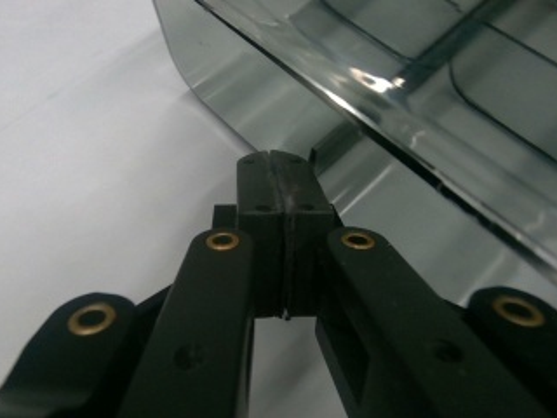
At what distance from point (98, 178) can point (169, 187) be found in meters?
0.023

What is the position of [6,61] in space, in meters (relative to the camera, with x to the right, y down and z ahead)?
(-0.100, -0.054, 0.130)

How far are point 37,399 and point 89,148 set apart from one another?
0.089m

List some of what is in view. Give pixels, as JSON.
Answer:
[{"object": "compartment box", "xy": [437, 96]}]

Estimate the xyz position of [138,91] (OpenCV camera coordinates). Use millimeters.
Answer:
(-48, -41, 127)

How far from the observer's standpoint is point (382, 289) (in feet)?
0.211

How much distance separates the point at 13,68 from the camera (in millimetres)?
129

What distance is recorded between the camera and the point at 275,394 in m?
0.091

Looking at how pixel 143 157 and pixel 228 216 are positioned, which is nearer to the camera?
pixel 228 216

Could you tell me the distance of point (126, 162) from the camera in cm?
11.5

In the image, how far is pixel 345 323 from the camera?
7.5 centimetres

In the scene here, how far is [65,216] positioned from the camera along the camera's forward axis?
0.107 metres

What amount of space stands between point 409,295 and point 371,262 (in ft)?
0.034

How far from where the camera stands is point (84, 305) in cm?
6.0

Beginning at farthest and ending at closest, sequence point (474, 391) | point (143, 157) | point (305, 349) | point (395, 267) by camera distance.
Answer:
point (143, 157), point (305, 349), point (395, 267), point (474, 391)

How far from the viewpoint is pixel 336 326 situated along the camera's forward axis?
0.077 metres

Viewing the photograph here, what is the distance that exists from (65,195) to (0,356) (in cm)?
4.6

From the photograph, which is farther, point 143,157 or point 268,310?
point 143,157
